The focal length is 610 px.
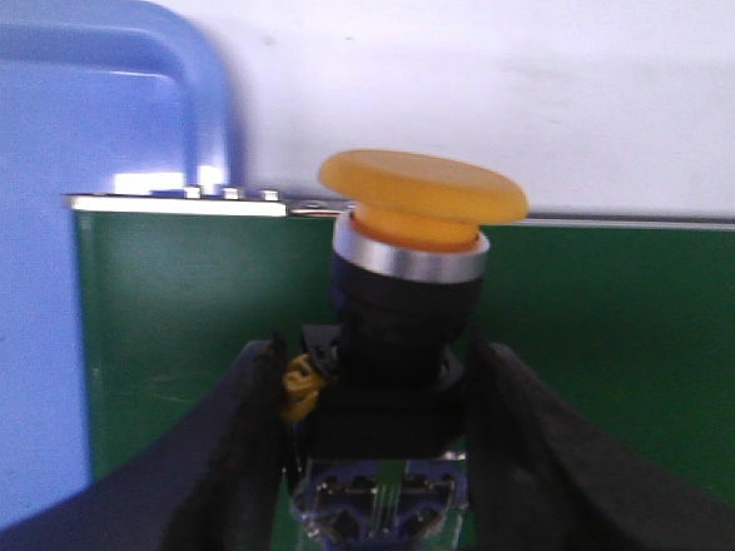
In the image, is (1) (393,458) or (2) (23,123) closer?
(1) (393,458)

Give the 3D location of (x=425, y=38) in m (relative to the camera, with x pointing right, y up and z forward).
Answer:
(0.026, 0.109, 0.278)

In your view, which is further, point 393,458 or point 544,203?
point 544,203

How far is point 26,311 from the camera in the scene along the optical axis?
287mm

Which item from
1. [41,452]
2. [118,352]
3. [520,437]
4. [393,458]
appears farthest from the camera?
[41,452]

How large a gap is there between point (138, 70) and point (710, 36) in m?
0.264

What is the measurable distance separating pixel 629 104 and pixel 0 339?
1.026 feet

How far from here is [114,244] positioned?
220mm

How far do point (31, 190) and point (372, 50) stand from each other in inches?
6.56

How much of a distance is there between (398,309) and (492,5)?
8.53 inches

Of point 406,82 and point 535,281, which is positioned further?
point 406,82

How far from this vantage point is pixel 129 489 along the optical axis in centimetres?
7.2

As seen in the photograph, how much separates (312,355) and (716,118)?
25.8 cm

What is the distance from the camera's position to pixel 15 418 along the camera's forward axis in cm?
29.5

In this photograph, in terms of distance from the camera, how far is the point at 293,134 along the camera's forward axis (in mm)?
281

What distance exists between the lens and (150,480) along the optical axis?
0.245 feet

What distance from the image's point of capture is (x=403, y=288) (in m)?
0.110

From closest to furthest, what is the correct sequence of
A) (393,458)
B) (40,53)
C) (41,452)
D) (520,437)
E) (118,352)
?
(520,437) < (393,458) < (118,352) < (40,53) < (41,452)

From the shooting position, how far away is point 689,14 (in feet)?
0.927

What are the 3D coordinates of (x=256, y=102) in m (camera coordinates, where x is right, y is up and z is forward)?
(-0.051, 0.079, 0.278)

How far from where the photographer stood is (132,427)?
23.2cm

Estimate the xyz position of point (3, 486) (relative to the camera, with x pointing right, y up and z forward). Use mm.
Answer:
(-173, -100, 300)

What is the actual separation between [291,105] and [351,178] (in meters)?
0.179
